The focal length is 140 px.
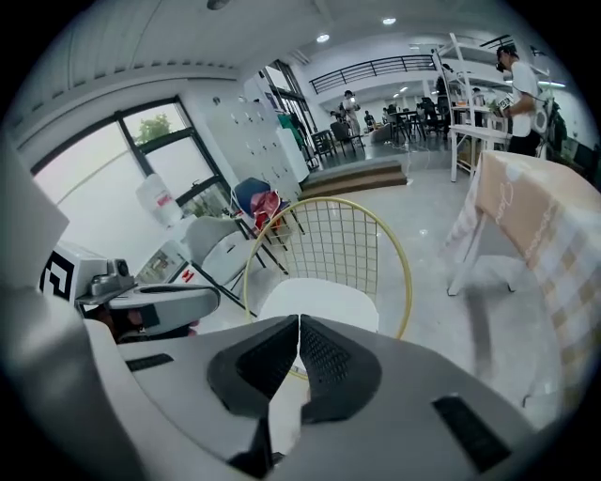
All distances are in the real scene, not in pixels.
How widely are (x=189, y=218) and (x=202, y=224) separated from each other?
18.8cm

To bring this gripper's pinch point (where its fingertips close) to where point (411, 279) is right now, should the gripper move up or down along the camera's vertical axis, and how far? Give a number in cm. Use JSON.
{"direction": "down", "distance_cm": 18.3}

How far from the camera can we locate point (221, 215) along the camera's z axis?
2048 mm

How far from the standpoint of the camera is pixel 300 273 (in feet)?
4.135

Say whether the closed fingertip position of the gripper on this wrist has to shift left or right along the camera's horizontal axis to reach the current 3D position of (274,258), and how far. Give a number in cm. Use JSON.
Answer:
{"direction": "left", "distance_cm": 21.0}

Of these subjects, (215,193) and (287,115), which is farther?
(287,115)

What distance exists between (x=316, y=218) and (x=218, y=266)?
4.306 feet

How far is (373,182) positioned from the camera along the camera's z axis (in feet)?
6.022

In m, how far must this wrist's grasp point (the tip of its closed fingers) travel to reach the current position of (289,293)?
0.445

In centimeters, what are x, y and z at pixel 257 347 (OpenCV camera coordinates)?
(-2.4, 6.0, 7.0)

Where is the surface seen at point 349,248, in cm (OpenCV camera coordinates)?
(46.8, 4.7, 128.2)

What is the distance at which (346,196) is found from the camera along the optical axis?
78.67 inches

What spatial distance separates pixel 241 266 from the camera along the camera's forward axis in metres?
0.877

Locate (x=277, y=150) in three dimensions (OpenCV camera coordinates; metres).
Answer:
(-0.354, -1.474, 1.999)

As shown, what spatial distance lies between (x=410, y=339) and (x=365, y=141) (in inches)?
196.08

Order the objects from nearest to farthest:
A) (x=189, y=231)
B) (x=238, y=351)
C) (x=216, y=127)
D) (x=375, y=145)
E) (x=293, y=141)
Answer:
(x=238, y=351)
(x=189, y=231)
(x=216, y=127)
(x=293, y=141)
(x=375, y=145)

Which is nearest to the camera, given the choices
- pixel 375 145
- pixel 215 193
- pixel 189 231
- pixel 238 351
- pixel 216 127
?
pixel 238 351

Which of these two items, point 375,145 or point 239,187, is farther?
point 375,145

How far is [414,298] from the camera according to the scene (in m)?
0.679

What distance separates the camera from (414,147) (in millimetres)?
1975

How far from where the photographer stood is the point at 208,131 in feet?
4.702

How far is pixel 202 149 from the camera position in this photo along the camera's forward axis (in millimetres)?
1582

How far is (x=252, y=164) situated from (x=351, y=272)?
1.733m

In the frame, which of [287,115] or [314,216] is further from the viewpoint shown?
[287,115]

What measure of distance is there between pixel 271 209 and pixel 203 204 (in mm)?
1194

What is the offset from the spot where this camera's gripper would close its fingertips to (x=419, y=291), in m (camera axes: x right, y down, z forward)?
(0.741, 0.243, 0.586)

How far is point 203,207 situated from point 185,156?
76.5cm
